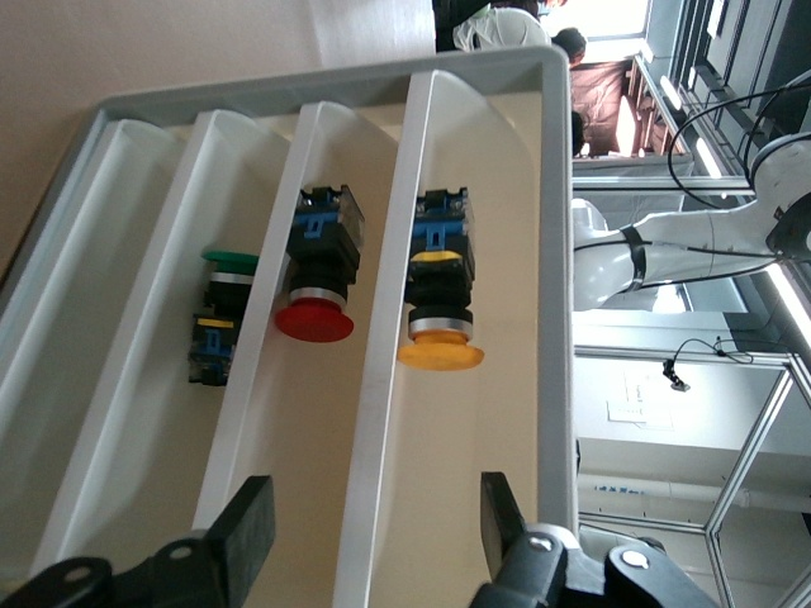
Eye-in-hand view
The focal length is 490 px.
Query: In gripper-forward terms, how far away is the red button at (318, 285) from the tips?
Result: 8.3 cm
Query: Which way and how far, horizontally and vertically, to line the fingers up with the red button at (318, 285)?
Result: 3.4 cm to the left / 6.7 cm up
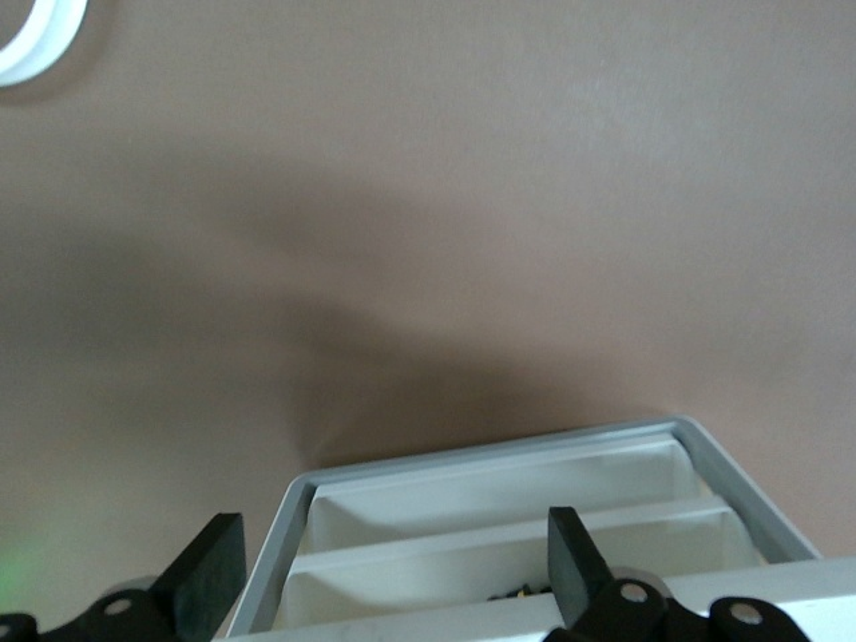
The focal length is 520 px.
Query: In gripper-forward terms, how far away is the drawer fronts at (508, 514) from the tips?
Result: 18.4 cm
